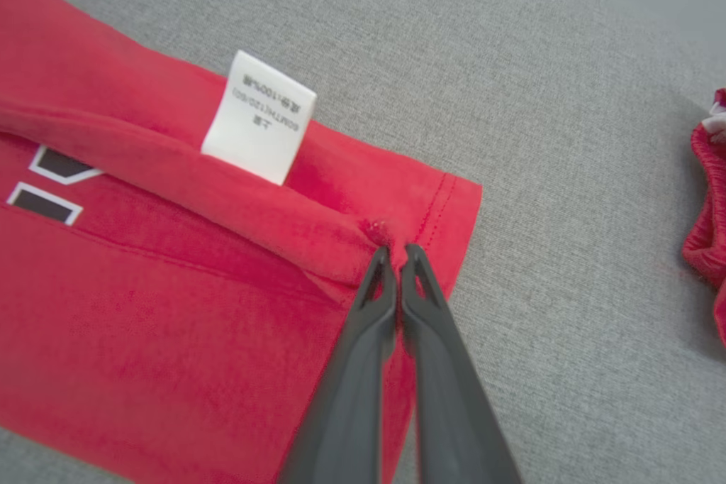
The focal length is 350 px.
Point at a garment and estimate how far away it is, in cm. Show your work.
Location: (109, 306)
Edges: (49, 446), (218, 74)
Size in pixels = √((218 − 49)² + (446 − 74)²) = 409 px
Real size ≈ 15.2 cm
Distance from the camera = focal length × real size / size in pixels = 350 × 15.2 / 409 = 13.0 cm
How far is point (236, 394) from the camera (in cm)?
12.4
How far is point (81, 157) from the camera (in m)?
0.133
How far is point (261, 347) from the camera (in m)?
0.130
